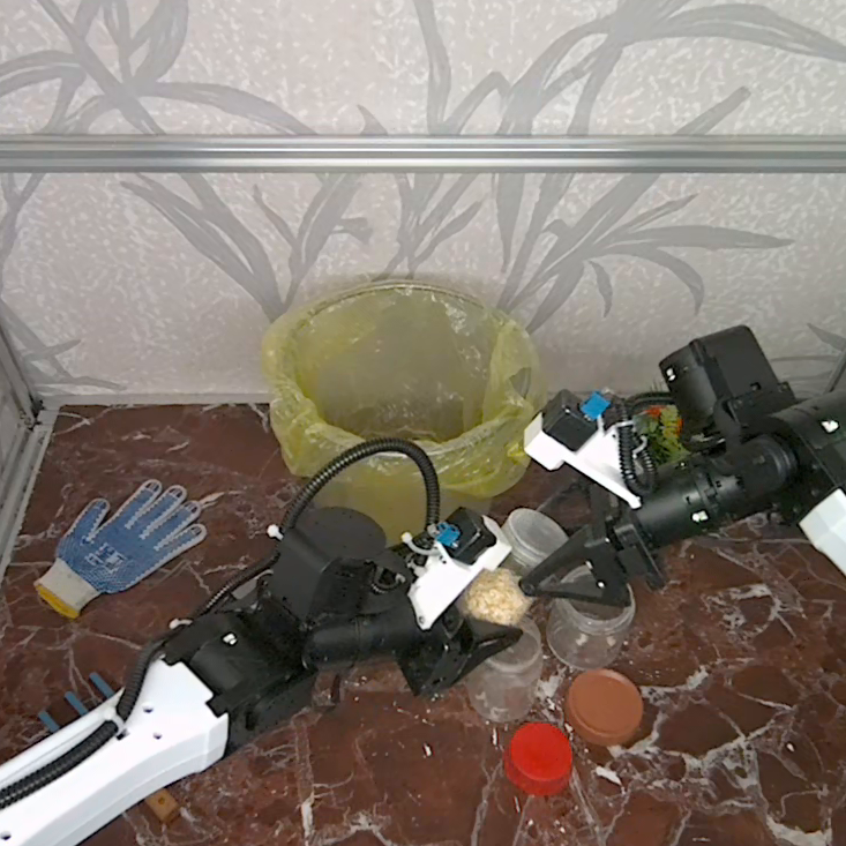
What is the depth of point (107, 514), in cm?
110.7
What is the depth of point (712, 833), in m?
0.853
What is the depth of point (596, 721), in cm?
91.1
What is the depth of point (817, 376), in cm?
124.4
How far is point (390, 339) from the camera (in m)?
0.988
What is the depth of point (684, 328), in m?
1.189
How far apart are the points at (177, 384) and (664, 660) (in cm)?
77.4
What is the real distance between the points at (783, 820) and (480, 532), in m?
0.517
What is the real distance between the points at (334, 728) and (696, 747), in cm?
38.9
